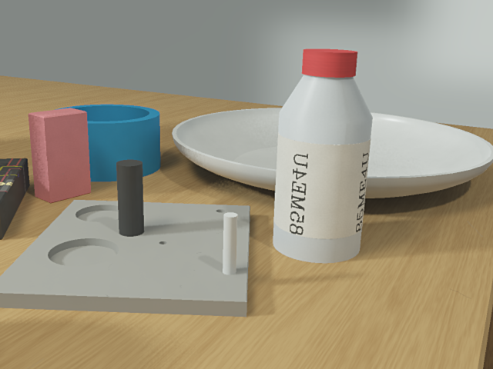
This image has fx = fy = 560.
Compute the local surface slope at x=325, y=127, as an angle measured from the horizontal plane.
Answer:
90 degrees
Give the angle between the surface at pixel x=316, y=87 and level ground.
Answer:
60 degrees
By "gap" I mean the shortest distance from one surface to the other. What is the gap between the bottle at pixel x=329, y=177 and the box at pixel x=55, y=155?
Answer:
0.156 metres
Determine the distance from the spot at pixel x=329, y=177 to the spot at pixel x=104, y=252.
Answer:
0.132 metres
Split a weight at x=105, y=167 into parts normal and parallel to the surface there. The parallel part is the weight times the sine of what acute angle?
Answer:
90 degrees
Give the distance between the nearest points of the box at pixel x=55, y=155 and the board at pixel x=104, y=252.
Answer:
0.024 metres
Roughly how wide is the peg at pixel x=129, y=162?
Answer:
0.015 metres
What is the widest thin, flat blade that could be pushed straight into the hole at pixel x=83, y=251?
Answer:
0.037 metres
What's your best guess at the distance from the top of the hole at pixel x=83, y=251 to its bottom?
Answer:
0.005 metres
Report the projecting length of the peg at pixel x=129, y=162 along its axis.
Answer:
0.043 metres
